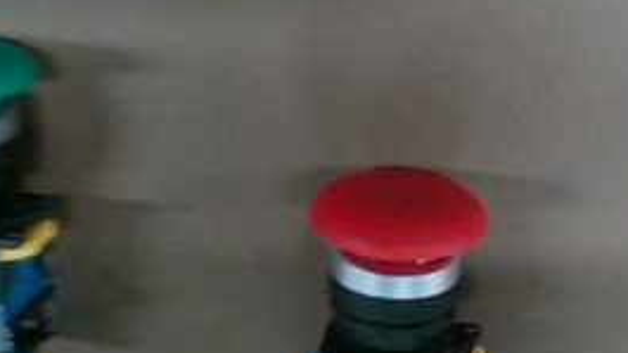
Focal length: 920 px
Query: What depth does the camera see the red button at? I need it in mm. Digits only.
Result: 200
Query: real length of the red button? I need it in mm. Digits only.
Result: 40
